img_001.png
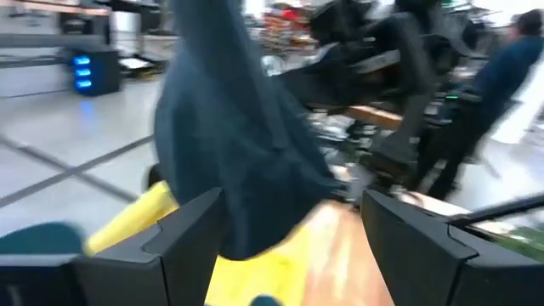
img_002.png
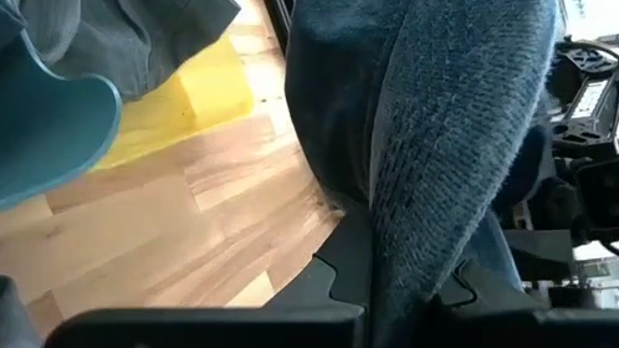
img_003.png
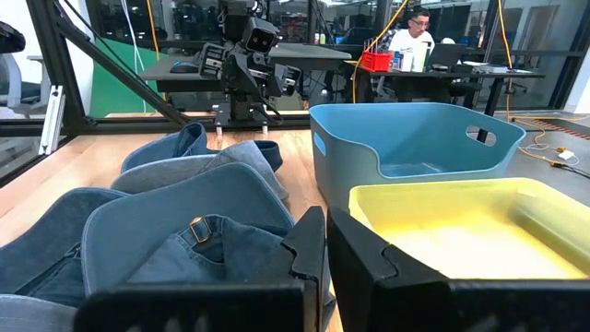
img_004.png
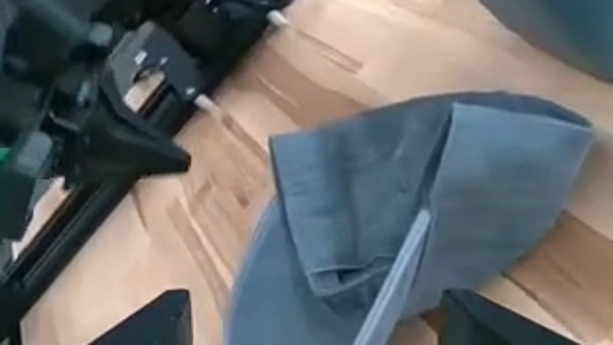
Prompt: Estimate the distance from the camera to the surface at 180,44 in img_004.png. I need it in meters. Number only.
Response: 0.63

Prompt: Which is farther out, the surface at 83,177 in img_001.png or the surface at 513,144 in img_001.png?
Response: surface at 513,144 in img_001.png

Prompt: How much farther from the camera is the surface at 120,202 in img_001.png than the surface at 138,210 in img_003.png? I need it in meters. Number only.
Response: 1.40

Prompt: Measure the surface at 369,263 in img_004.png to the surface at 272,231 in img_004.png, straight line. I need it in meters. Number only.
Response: 0.07

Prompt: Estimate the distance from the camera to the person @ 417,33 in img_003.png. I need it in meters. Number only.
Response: 2.51

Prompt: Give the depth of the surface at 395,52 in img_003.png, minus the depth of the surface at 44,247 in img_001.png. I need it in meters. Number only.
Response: 2.13

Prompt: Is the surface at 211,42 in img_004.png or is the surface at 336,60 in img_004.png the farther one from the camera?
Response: surface at 211,42 in img_004.png

